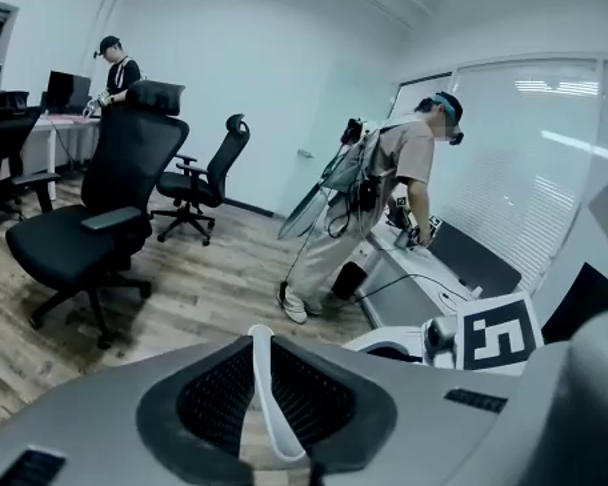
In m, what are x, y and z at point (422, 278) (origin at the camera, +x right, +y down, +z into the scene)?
(0.521, 0.156, 0.844)

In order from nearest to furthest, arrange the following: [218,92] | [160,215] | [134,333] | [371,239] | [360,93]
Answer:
[134,333] → [371,239] → [160,215] → [218,92] → [360,93]

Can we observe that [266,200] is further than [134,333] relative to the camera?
Yes

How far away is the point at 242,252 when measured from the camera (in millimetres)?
1829

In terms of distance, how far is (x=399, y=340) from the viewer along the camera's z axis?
18.7 cm

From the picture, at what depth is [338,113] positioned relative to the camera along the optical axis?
7.719ft

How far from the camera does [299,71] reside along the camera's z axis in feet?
6.646

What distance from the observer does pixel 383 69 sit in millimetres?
2167

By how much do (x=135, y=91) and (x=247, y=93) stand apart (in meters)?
1.749

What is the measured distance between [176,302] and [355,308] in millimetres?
1498

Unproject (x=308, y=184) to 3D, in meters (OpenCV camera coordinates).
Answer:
(0.076, -0.809, 2.732)

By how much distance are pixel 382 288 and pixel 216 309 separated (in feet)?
4.508

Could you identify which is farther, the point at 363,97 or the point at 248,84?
the point at 363,97

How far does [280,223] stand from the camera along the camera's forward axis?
9.434 feet

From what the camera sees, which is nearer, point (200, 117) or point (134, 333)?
point (134, 333)

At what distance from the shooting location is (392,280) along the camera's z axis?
5.546 feet

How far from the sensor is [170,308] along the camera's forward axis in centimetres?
97.2

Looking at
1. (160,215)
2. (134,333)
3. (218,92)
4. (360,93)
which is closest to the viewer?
(134,333)

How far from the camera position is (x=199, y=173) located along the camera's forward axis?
129.1cm

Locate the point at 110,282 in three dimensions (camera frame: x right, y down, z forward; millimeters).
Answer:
(-977, 215, 734)

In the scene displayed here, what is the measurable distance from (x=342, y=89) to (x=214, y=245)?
244.2 cm

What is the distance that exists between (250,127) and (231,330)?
7.560 feet

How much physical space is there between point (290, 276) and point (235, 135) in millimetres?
1282
